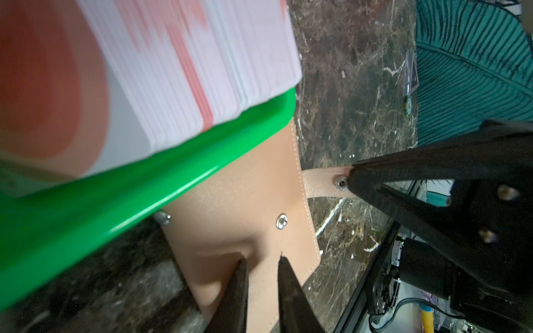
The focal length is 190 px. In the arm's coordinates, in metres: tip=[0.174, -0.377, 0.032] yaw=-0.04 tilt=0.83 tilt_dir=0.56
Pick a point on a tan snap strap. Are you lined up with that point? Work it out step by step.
Tan snap strap: pixel (323, 184)
Spot straight below the gripper: (259, 265)
Error right in the image ≈ 0.044 m
Error up in the image ≈ 0.036 m
Image right, in the arm's axes = (cos(yaw), sin(yaw)) = (cos(-0.04), sin(-0.04)) = (0.999, -0.040)
Image up, in the arm's axes = (-sin(yaw), cos(yaw)) = (0.040, 0.999)
Move = error right * image right + error up * image up = 0.044 * (0.999, -0.040) + 0.036 * (0.040, 0.999) = (0.045, 0.034) m
Target = tip + move = (0.174, -0.377) + (0.045, 0.034) = (0.219, -0.343) m
Distance to move = sqrt(0.045^2 + 0.034^2) = 0.056 m
Lined up (within 0.02 m)? 0.056 >= 0.02, so no
